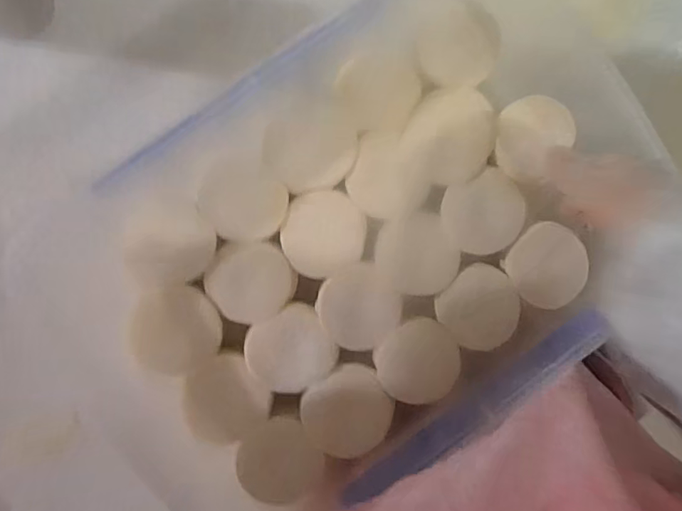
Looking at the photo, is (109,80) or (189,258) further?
(109,80)

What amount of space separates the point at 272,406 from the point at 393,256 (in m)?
0.15

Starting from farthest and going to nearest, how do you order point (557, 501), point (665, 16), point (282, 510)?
point (665, 16), point (282, 510), point (557, 501)

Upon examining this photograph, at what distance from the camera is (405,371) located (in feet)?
1.43

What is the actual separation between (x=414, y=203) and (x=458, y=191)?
0.04m

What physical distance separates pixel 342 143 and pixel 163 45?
20.7 cm

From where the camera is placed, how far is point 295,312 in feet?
1.44

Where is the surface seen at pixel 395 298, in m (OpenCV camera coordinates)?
(0.045, 0.035, 0.440)

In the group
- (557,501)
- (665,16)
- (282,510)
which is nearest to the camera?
(557,501)

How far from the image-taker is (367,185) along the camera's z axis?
0.43m

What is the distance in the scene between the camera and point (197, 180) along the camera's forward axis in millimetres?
422

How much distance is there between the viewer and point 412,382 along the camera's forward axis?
0.43 metres

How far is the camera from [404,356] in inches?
17.21

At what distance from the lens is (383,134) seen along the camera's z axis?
0.43 metres

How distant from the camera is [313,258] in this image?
17.26 inches

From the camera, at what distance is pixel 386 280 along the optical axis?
0.44 metres

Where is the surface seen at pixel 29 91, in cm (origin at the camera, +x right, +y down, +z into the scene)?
(-26.8, -14.2, 49.9)

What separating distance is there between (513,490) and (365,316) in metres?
0.21

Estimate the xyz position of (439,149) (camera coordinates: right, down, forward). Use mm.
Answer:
(78, -84, 425)

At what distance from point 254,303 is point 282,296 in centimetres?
2.2

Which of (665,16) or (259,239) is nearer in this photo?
(259,239)

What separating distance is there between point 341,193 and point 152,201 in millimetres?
140

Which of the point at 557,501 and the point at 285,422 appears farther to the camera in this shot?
the point at 285,422
